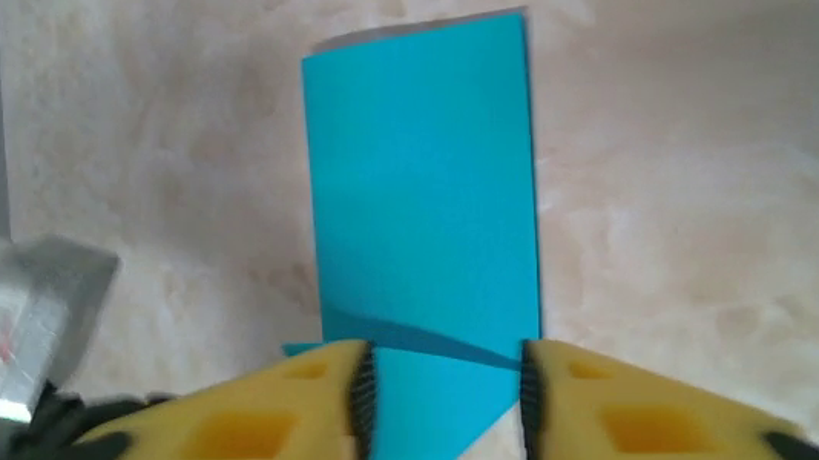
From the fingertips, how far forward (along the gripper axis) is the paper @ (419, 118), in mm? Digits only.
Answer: 111
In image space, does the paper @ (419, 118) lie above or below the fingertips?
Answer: above
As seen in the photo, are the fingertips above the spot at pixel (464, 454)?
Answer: yes
